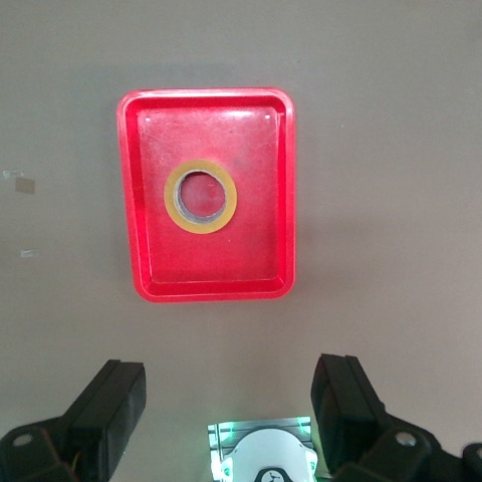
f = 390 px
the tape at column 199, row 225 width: 11.0 cm
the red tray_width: 26.3 cm
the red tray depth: 61.7 cm
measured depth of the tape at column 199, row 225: 59.8 cm
